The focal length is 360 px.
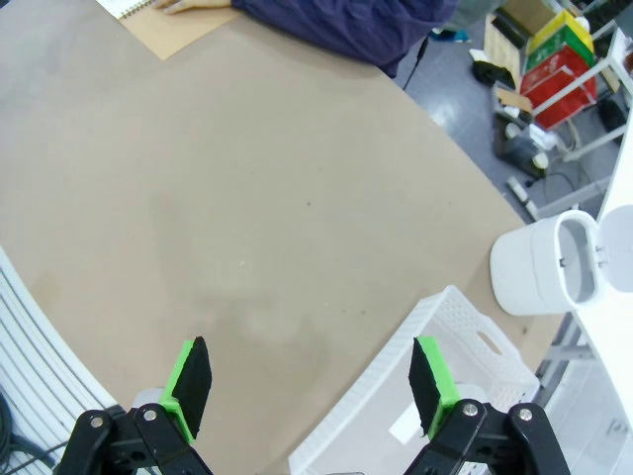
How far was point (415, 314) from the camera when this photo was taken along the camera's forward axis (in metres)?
0.430

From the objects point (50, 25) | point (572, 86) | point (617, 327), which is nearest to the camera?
point (50, 25)

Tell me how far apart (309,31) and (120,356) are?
0.507 meters

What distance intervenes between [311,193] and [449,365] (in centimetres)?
29.7

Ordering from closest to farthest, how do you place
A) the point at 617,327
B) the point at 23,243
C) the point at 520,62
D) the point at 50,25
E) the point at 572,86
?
1. the point at 23,243
2. the point at 50,25
3. the point at 617,327
4. the point at 572,86
5. the point at 520,62

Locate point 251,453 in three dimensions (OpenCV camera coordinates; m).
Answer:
(-0.079, 0.248, 0.374)

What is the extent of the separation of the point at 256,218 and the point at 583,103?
195.6 cm

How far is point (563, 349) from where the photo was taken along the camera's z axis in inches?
30.69

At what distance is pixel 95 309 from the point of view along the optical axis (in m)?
0.364

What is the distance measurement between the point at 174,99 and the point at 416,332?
0.427 metres

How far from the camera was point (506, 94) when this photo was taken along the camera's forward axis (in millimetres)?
1659

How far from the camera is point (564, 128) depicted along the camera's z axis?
6.091 ft

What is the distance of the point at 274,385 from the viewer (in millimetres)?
398

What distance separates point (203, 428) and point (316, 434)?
0.133m

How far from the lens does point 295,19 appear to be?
460 millimetres

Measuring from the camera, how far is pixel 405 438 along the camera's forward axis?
41.8cm

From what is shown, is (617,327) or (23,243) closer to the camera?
(23,243)

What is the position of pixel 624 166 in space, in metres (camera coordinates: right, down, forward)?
(0.791, -0.202, 0.668)

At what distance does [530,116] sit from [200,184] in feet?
6.240

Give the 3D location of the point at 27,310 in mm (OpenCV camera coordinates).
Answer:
(-443, 100, 414)

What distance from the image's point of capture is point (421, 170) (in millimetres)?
503

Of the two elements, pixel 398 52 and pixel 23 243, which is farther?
pixel 398 52

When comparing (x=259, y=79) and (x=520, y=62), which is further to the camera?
(x=520, y=62)
